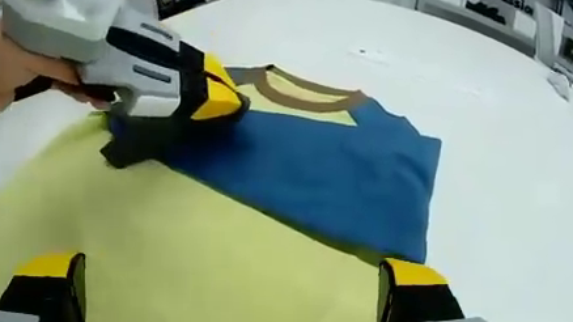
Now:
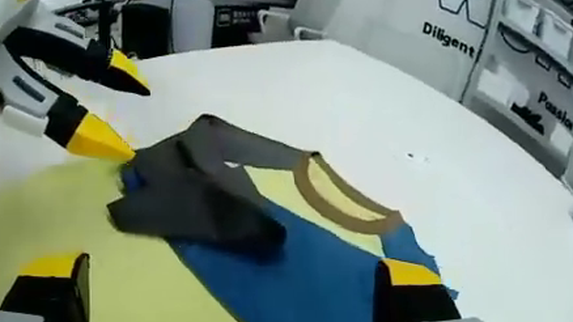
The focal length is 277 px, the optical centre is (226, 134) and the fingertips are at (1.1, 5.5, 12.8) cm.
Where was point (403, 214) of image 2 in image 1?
[364, 91]
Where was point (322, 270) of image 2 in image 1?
[300, 144]
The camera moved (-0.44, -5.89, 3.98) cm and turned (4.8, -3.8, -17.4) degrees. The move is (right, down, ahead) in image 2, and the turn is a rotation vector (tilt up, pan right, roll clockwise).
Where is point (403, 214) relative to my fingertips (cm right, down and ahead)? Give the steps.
Same point in image 1: (364, 91)
Lens distortion: too large to triangulate
Estimated depth ≈ 26.0 cm
Right of the camera ≈ 20.2 cm
Down from the camera ≈ 9.1 cm
From the fingertips = (right, down, depth) − fingertips = (20.2, 9.1, 26.0) − (1.1, 5.5, 12.8) = (19.1, 3.6, 13.2) cm
Between the fingers? no
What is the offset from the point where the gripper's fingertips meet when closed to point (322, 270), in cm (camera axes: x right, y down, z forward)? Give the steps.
Same point in image 1: (300, 144)
Lens distortion: too large to triangulate
Estimated depth ≈ 19.3 cm
Right of the camera ≈ 7.6 cm
Down from the camera ≈ 10.8 cm
From the fingertips = (right, down, depth) − fingertips = (7.6, 10.8, 19.3) − (1.1, 5.5, 12.8) = (6.5, 5.3, 6.5) cm
Between the fingers? no
